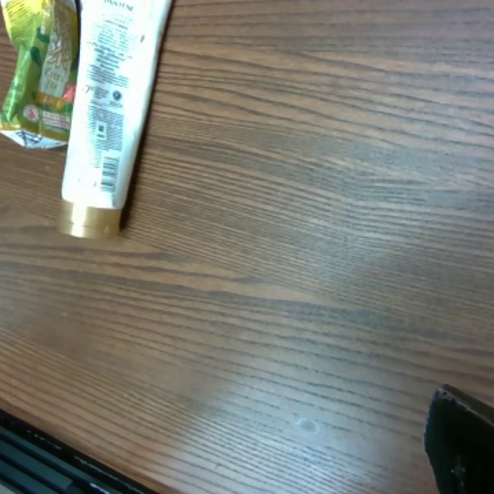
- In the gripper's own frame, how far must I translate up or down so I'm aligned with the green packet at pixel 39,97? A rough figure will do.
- up by 3cm
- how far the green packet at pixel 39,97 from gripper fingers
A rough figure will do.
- 33cm
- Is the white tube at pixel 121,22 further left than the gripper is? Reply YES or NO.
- YES
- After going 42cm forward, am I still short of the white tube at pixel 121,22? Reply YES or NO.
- NO
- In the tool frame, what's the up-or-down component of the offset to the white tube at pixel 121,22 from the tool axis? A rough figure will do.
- up by 8cm
